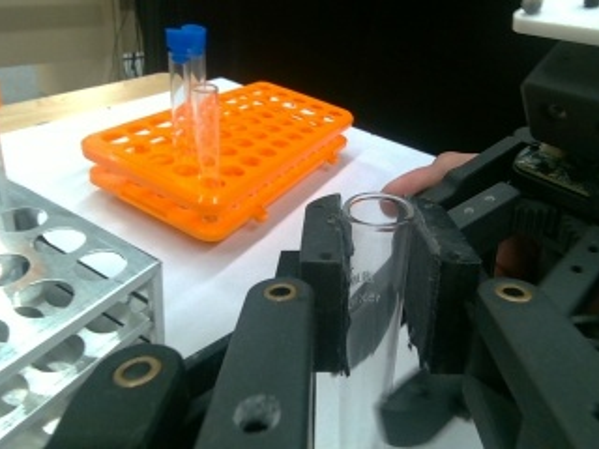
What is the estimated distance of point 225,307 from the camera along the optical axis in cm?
25.9

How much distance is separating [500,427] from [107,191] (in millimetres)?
311

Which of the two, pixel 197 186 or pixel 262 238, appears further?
pixel 262 238

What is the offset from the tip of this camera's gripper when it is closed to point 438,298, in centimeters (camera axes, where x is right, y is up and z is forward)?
(0.8, -1.2, -3.6)

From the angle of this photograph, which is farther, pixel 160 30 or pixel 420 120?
pixel 160 30

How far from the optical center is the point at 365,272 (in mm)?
85

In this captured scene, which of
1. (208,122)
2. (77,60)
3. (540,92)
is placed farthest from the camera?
(77,60)

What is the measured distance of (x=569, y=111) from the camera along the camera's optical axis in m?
0.11

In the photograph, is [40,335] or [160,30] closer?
[40,335]

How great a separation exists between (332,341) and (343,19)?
3.830 feet

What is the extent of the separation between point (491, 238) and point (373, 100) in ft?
3.48

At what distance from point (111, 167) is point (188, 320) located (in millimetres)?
129

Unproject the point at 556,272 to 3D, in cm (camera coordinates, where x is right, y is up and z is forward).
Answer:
(7.4, -1.4, 11.1)

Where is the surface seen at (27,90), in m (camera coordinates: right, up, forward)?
(-1.243, 0.613, 1.945)

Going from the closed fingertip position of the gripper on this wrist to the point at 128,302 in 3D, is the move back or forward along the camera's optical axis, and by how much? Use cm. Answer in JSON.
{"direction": "forward", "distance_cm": 6.8}

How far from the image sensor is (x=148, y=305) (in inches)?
7.38

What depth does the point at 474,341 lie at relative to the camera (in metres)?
0.07

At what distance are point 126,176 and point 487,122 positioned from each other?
93.0 cm

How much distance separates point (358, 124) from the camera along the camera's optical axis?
1.19m

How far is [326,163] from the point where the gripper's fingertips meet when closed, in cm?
33.7

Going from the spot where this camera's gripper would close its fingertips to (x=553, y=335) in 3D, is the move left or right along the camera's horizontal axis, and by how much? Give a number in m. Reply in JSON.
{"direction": "right", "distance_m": 0.020}

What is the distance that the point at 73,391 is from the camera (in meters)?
0.17

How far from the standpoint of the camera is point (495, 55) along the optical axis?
910mm

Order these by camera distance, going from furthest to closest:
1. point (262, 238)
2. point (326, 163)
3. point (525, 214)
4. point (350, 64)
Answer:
1. point (350, 64)
2. point (326, 163)
3. point (262, 238)
4. point (525, 214)

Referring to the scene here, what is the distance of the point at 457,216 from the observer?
0.14 metres

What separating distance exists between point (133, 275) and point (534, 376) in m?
0.15

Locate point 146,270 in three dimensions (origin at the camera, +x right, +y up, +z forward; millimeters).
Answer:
(-63, -19, 174)
